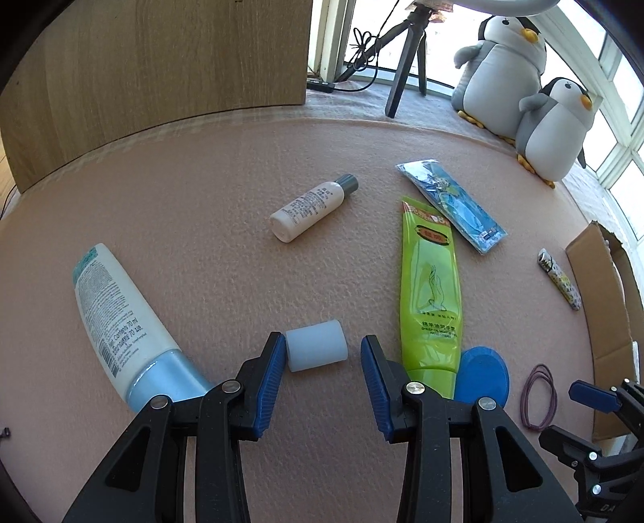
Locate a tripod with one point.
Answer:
(407, 52)

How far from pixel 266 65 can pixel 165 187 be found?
0.612 feet

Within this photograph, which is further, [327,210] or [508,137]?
[508,137]

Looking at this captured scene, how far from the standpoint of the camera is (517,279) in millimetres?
169

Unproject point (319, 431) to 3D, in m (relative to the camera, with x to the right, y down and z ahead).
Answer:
(-0.002, 0.079, 0.107)

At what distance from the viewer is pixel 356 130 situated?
237mm

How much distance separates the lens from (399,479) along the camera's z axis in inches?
3.76

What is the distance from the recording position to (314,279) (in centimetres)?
14.7

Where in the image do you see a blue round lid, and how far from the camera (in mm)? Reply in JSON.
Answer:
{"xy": [481, 375], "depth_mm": 115}

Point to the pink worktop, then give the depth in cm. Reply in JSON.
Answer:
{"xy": [226, 257], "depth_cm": 14.7}

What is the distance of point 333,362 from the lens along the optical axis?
4.75 inches

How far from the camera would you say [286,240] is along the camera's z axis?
15.2 centimetres

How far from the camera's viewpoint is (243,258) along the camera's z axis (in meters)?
0.148

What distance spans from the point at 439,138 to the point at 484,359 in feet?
0.904

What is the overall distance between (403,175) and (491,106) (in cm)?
31.4

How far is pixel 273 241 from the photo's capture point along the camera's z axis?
157 millimetres

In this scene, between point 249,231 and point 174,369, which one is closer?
point 174,369

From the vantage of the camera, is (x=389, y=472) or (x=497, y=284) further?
(x=497, y=284)

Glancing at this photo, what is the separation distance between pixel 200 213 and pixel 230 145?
0.091 metres

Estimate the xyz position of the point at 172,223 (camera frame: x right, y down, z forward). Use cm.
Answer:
(-11.0, -3.7, 15.5)
